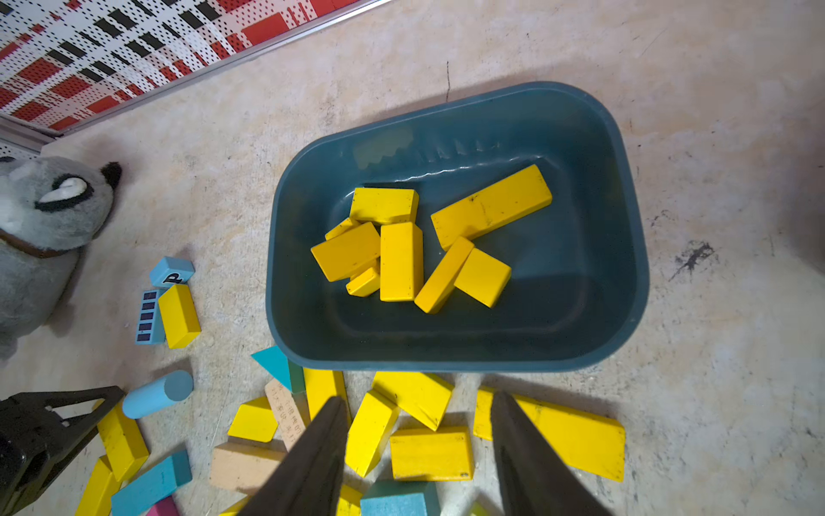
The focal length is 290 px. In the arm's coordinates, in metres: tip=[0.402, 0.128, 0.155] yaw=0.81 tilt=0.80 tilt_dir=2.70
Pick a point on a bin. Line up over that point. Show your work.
Bin: at (624, 215)
Where the gripper would land: (473, 377)
Offset right in the picture ≈ 0.096 m
Offset up in the picture ≈ 0.087 m
Picture right, in the arm's axes = (cos(yaw), sin(yaw)) = (cos(0.81), sin(0.81)) = (0.689, 0.724)
Picture up, in the arm's axes = (-sin(yaw), cos(yaw)) = (-0.724, 0.689)
Move = offset right × picture right + offset up × picture up = 0.096 × (0.689, 0.724) + 0.087 × (-0.724, 0.689) = (0.003, 0.129) m
New position = tip + move = (0.402, 0.128) + (0.003, 0.129) = (0.405, 0.257) m
Length of the move = √(0.003² + 0.129²) = 0.129 m
Lined up before moving (within 0.02 m)? 0.129 ≥ 0.02, so no
